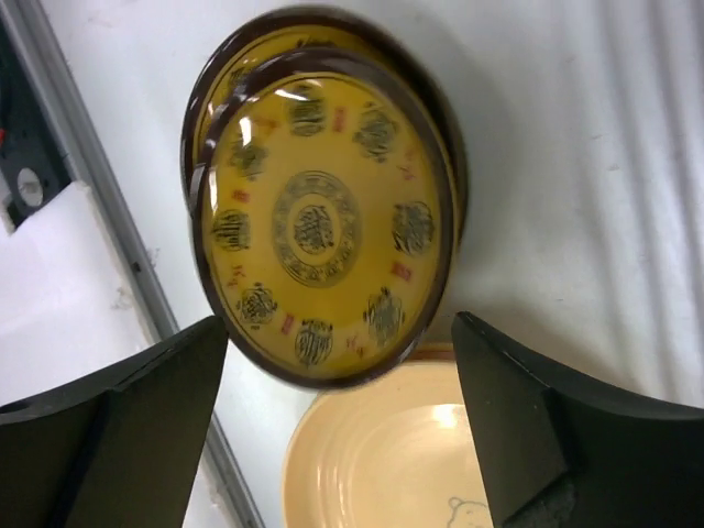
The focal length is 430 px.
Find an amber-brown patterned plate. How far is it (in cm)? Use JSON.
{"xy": [297, 270], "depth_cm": 17.0}
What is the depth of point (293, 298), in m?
0.170
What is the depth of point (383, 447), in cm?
23.6
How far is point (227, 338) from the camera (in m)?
0.148
